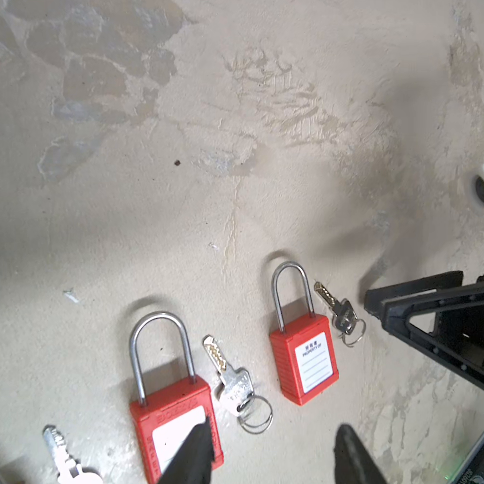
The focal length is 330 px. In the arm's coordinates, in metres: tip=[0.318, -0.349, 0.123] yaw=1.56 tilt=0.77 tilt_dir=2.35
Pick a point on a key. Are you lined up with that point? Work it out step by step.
Key: pixel (81, 482)
Going straight down, the gripper lands at: (162, 364)
Offset right in the image ≈ -0.038 m
Offset up in the image ≈ -0.048 m
Image right, in the arm's axes = (cos(yaw), sin(yaw)) = (cos(1.56), sin(1.56)) = (0.011, 1.000)
Image up, in the arm's axes = (-sin(yaw), cos(yaw)) = (-1.000, 0.011)
Move = offset right × image right + offset up × image up = -0.038 × (0.011, 1.000) + (-0.048) × (-1.000, 0.011) = (0.048, -0.039) m
Goal = tip + move = (0.318, -0.349) + (0.048, -0.039) = (0.366, -0.388) m
Distance to move = √(0.048² + (-0.039)²) = 0.062 m
Lined up (within 0.02 m)? 0.062 ≥ 0.02, so no
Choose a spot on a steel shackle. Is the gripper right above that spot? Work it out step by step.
Steel shackle: pixel (288, 264)
Going straight down, the gripper lands at: (162, 364)
Offset right in the image ≈ 0.083 m
Offset up in the image ≈ 0.054 m
Image right, in the arm's axes = (cos(yaw), sin(yaw)) = (cos(1.56), sin(1.56)) = (0.011, 1.000)
Image up, in the arm's axes = (-sin(yaw), cos(yaw)) = (-1.000, 0.011)
Move = offset right × image right + offset up × image up = 0.083 × (0.011, 1.000) + 0.054 × (-1.000, 0.011) = (-0.053, 0.084) m
Goal = tip + move = (0.318, -0.349) + (-0.053, 0.084) = (0.265, -0.265) m
Distance to move = √((-0.053)² + 0.084²) = 0.099 m
Lined up (within 0.02 m)? 0.099 ≥ 0.02, so no
